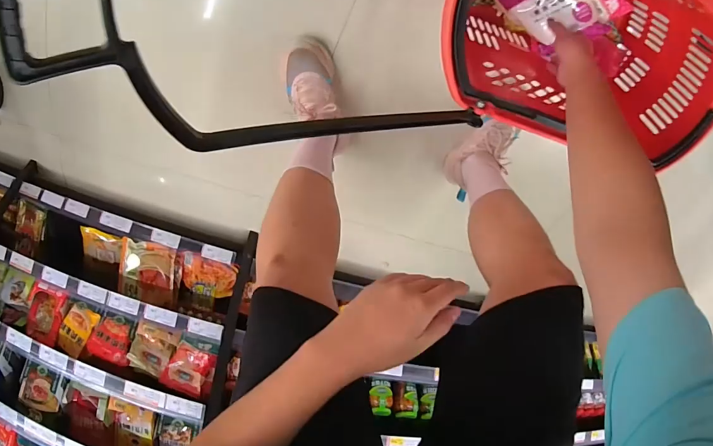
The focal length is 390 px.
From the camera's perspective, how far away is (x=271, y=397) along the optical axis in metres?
0.334

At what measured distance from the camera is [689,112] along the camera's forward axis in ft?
1.447

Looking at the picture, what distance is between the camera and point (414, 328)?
1.132ft

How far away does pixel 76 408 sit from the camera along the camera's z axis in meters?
0.740

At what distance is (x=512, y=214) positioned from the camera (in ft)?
2.112

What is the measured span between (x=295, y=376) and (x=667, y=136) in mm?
657

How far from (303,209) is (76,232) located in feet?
3.099

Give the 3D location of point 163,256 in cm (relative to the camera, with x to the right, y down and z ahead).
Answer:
(-58.1, 10.0, 106.1)

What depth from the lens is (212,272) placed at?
112.3cm

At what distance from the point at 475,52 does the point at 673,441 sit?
54.7 centimetres

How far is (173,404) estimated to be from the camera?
0.800 meters

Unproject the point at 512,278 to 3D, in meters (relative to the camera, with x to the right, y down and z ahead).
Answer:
(0.223, 0.080, 0.521)

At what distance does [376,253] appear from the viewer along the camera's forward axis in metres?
1.291

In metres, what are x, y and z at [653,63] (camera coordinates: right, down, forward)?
(0.541, -0.301, 0.516)

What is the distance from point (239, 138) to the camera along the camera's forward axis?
320 mm
